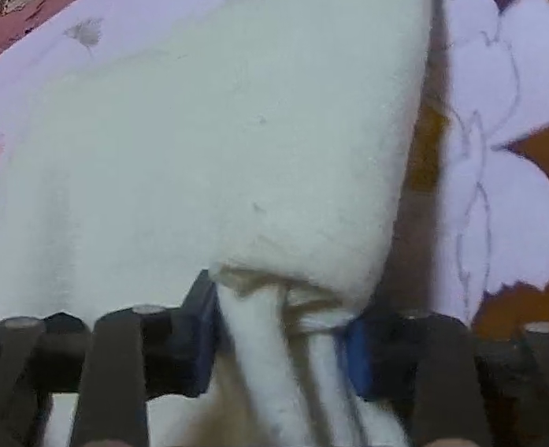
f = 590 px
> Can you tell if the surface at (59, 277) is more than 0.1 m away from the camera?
yes
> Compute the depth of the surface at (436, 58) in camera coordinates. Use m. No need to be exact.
Maybe 0.20 m.
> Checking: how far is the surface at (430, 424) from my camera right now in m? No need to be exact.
About 0.07 m.
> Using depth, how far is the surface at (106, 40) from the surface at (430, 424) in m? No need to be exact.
Roughly 0.37 m in a straight line.
